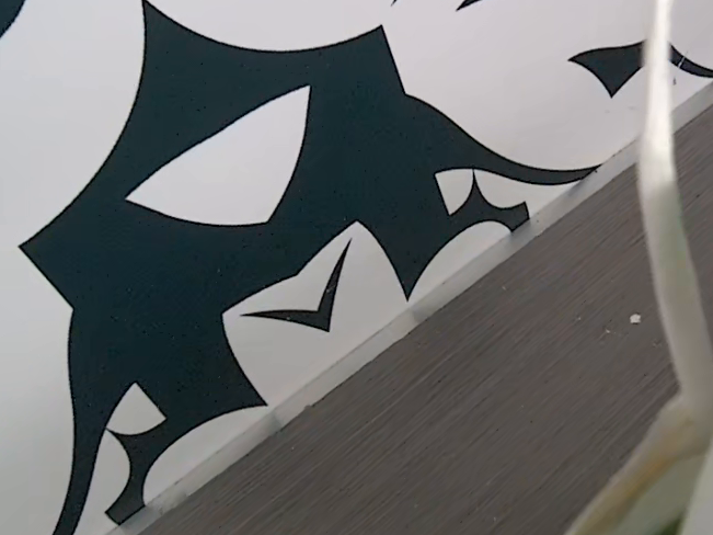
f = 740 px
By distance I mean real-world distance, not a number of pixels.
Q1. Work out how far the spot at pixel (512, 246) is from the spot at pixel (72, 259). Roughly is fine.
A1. 30 centimetres.

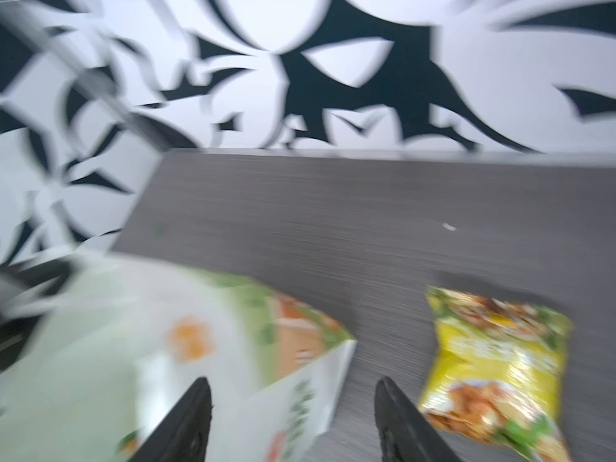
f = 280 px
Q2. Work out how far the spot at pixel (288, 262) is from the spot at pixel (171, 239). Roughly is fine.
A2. 29 centimetres.

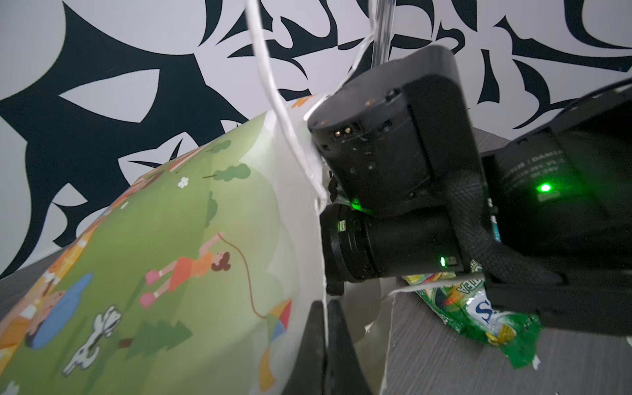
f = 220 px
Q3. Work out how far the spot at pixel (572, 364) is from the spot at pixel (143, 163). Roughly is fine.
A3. 60 centimetres.

